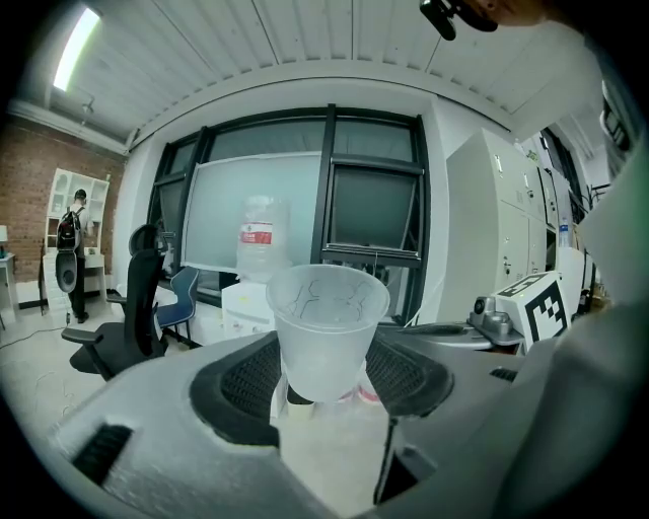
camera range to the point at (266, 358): 7.4 cm.
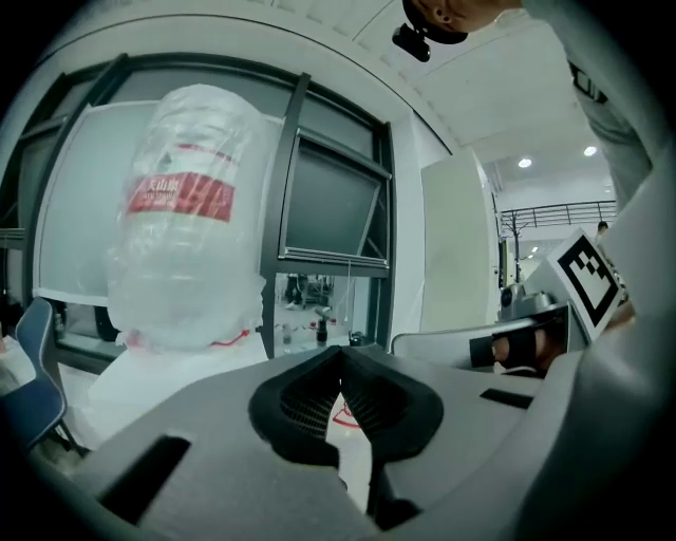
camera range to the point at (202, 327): 19.1 cm.
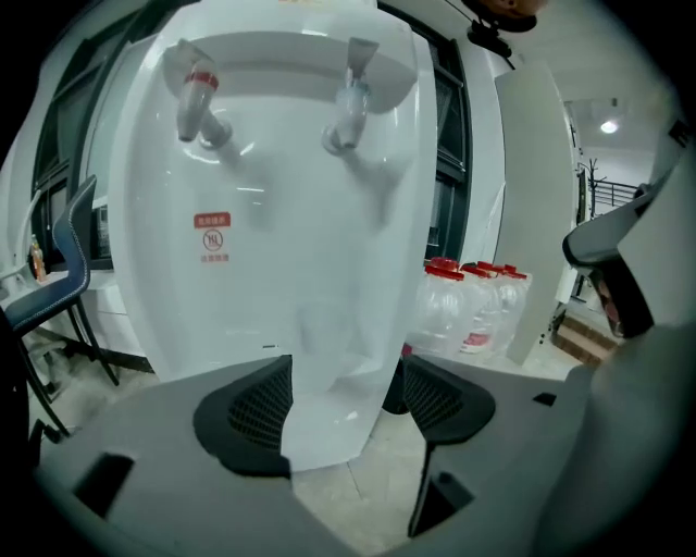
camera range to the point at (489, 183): 77.3 cm.
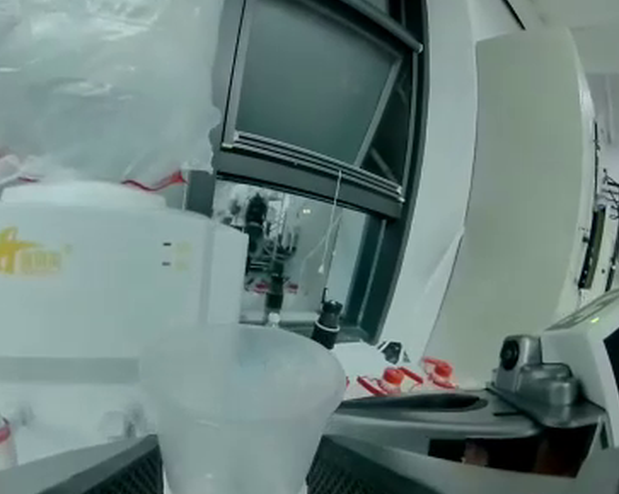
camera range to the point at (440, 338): 101.8 cm.
